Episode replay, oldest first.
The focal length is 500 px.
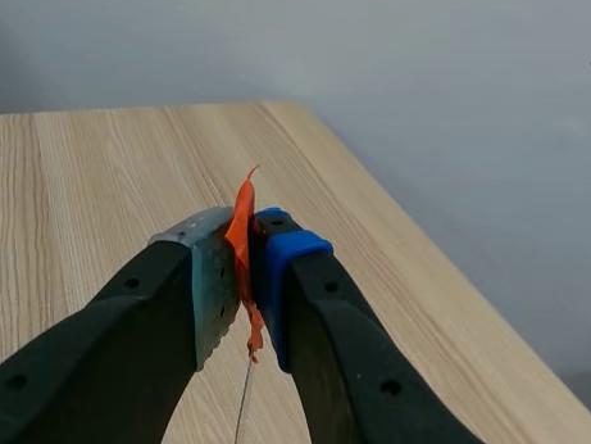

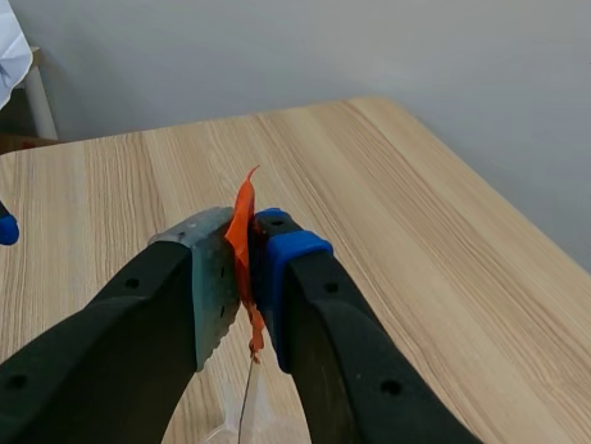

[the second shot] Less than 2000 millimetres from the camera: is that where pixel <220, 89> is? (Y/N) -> Y
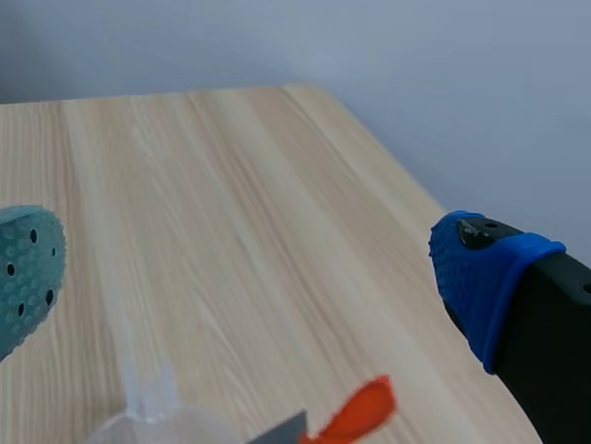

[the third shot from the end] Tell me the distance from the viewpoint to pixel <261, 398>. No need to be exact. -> 401 millimetres
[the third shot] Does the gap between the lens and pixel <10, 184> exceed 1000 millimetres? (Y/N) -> N
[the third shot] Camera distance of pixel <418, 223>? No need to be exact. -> 587 millimetres
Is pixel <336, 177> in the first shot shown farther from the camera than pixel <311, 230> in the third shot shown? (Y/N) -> Y
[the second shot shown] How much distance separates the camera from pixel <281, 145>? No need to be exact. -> 692 millimetres
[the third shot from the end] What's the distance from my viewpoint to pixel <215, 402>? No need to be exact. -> 390 millimetres
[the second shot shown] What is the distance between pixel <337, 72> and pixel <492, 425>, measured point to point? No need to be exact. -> 584 millimetres
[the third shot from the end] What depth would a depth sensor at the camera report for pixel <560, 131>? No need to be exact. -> 762 millimetres
